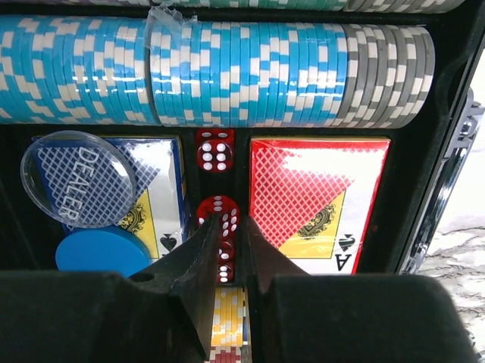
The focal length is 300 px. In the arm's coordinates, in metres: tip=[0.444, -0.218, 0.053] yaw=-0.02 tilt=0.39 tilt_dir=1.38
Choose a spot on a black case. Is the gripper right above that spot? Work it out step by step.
Black case: pixel (31, 236)
Going straight down, the gripper lands at: (231, 213)
Offset right in the picture ≈ -0.098 m
Offset up in the picture ≈ -0.002 m
Picture right, in the arm's axes = (cos(yaw), sin(yaw)) = (cos(-0.02), sin(-0.02)) = (1.000, -0.020)
Picture up, in the arm's axes = (-sin(yaw), cos(yaw)) = (0.020, 1.000)
Move = offset right · picture right + offset up · picture up = -0.098 · (1.000, -0.020) + (-0.002) · (0.020, 1.000) = (-0.098, 0.000) m
Target = tip + move = (0.444, -0.218) + (-0.098, 0.000) = (0.346, -0.218) m
Distance to move = √((-0.098)² + 0.000²) = 0.098 m
Lined up (within 0.02 m)? 0.098 ≥ 0.02, so no
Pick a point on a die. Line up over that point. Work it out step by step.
Die: pixel (214, 143)
Going straight down, the gripper lands at: (231, 213)
Offset right in the picture ≈ -0.006 m
Offset up in the picture ≈ 0.040 m
Picture right, in the arm's axes = (cos(yaw), sin(yaw)) = (cos(-0.02), sin(-0.02)) = (1.000, -0.020)
Picture up, in the arm's axes = (-sin(yaw), cos(yaw)) = (0.020, 1.000)
Move = offset right · picture right + offset up · picture up = -0.006 · (1.000, -0.020) + 0.040 · (0.020, 1.000) = (-0.005, 0.040) m
Target = tip + move = (0.444, -0.218) + (-0.005, 0.040) = (0.439, -0.178) m
Distance to move = √((-0.005)² + 0.040²) = 0.040 m
Lined up to begin with (within 0.02 m)? 0.040 ≥ 0.02, so no
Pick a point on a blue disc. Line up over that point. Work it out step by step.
Blue disc: pixel (108, 249)
Going straight down, the gripper lands at: (231, 213)
Offset right in the picture ≈ -0.065 m
Offset up in the picture ≈ -0.016 m
Picture right, in the arm's axes = (cos(yaw), sin(yaw)) = (cos(-0.02), sin(-0.02)) = (1.000, -0.020)
Picture up, in the arm's axes = (-sin(yaw), cos(yaw)) = (0.020, 1.000)
Move = offset right · picture right + offset up · picture up = -0.065 · (1.000, -0.020) + (-0.016) · (0.020, 1.000) = (-0.065, -0.015) m
Target = tip + move = (0.444, -0.218) + (-0.065, -0.015) = (0.379, -0.233) m
Distance to move = √((-0.065)² + (-0.015)²) = 0.067 m
Lined up to begin with (within 0.02 m)? 0.067 ≥ 0.02, so no
